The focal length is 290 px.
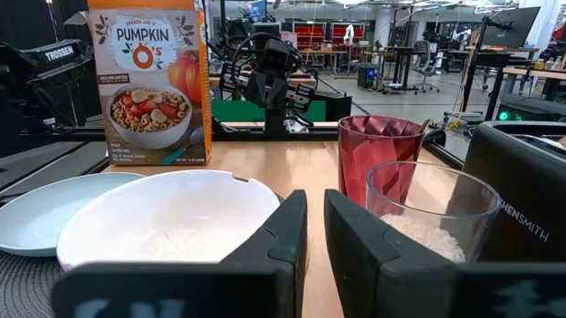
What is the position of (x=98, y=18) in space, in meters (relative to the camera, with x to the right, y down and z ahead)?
(-0.323, -0.246, 0.509)

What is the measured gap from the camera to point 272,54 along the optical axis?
22.07 inches

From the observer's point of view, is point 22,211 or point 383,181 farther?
point 22,211

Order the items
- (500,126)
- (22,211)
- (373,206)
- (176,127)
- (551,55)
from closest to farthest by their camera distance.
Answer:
1. (373,206)
2. (500,126)
3. (22,211)
4. (176,127)
5. (551,55)

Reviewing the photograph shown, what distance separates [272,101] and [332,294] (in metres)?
0.364

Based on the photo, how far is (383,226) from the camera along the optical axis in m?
0.075

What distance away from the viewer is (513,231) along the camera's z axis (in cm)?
24.9

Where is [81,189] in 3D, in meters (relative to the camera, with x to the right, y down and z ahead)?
(-0.307, 0.047, 0.447)

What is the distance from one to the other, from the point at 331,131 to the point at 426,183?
54.0cm

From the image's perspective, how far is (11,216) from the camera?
37.2 centimetres

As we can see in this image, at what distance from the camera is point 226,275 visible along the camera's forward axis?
36mm

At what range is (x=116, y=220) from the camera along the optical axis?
0.972 ft

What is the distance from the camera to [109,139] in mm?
575

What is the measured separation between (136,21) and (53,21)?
311.7cm

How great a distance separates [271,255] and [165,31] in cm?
56.1

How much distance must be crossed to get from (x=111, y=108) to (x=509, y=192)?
61.6 centimetres

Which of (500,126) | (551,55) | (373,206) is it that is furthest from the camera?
(551,55)

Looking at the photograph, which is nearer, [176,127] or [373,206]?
[373,206]

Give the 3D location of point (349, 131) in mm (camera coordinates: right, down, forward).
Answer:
(68, -28, 302)

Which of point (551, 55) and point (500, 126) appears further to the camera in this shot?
point (551, 55)

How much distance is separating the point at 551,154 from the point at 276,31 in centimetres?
53.0

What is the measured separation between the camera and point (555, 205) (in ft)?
0.702

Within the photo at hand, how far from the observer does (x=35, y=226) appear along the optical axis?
37.2 centimetres
